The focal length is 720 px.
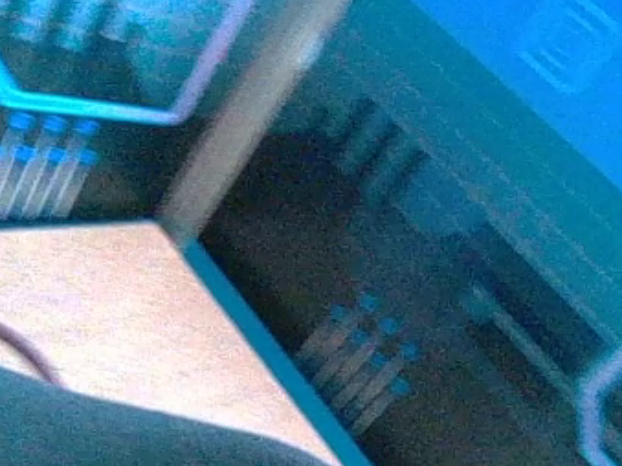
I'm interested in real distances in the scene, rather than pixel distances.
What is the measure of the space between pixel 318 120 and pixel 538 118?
262 millimetres

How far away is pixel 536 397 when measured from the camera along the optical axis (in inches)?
27.29

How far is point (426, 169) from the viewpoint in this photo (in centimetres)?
75.7

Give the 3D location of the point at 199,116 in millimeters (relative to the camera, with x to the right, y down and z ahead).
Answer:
(-132, -137, 863)

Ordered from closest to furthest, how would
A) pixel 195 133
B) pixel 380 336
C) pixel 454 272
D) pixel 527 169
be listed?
pixel 527 169 → pixel 454 272 → pixel 380 336 → pixel 195 133

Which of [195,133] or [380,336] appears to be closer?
[380,336]

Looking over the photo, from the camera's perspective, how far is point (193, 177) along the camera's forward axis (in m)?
0.92

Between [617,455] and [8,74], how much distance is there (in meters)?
0.66

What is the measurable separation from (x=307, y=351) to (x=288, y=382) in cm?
4.6

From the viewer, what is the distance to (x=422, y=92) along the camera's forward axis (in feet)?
2.48

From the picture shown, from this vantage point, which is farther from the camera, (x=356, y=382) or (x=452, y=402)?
(x=356, y=382)

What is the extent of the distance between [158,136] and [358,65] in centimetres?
24.5

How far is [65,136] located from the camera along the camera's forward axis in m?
0.76

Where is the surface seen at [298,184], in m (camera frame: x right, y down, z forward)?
(-0.014, -0.057, 0.860)

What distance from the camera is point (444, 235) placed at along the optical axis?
2.449 feet

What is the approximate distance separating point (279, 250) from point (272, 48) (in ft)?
0.78

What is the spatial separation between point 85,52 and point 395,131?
322 millimetres

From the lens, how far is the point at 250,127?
0.88 metres

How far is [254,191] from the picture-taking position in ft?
2.96

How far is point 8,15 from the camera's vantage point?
62.0cm

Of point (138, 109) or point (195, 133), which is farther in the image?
point (195, 133)

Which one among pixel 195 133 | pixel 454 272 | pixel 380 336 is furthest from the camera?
pixel 195 133

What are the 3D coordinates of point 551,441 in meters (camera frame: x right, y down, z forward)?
(0.238, 0.206, 0.685)
